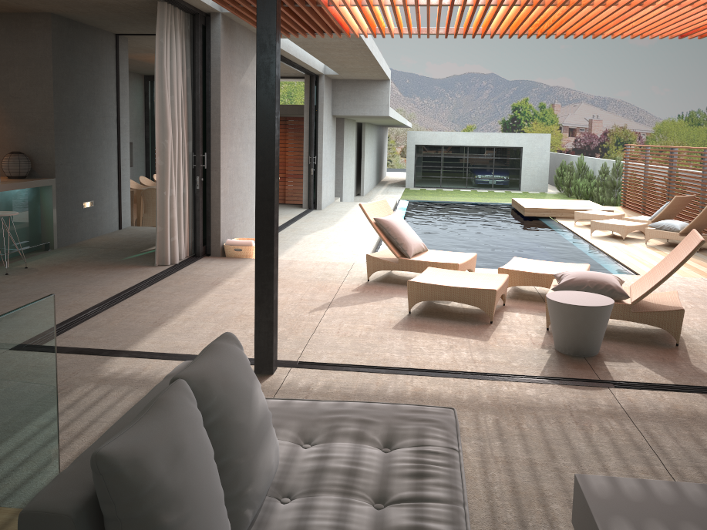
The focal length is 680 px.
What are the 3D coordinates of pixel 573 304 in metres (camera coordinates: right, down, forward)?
(1.54, 0.28, 4.85)

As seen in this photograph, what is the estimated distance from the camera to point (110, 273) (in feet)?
23.9

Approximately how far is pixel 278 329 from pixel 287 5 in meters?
3.30

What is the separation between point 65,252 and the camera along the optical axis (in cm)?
844

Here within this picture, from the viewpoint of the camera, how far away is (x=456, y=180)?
3315 centimetres

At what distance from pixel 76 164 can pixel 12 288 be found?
9.85 feet

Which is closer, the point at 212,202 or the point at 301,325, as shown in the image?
the point at 301,325

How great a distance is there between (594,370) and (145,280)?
445cm

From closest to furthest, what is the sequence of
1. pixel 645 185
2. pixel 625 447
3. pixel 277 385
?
pixel 625 447, pixel 277 385, pixel 645 185

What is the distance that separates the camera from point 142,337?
16.9 ft

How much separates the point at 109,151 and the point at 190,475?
9210 mm

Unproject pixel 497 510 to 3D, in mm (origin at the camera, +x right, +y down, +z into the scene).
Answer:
(594, 1009, 2906)

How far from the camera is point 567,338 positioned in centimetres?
496

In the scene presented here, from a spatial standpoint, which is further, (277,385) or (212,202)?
(212,202)

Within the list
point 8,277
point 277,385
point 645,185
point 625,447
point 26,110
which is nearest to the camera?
point 625,447

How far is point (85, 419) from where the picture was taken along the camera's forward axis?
12.0 feet

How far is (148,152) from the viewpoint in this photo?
17.6 metres

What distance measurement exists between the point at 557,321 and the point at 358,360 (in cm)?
148

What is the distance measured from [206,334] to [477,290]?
7.38 feet

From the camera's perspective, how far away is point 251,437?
2.05 m

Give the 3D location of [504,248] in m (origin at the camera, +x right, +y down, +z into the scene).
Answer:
(2.55, -0.29, 11.55)

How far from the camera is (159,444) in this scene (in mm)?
1538

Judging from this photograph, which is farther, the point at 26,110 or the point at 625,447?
the point at 26,110
